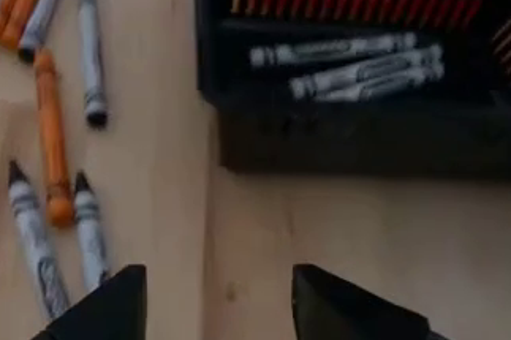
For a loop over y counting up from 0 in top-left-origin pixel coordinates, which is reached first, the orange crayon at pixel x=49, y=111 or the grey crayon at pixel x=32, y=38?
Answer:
the grey crayon
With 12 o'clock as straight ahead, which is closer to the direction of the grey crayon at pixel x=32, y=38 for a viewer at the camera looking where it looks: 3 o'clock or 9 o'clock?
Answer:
9 o'clock
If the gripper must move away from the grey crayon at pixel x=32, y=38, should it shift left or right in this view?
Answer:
right
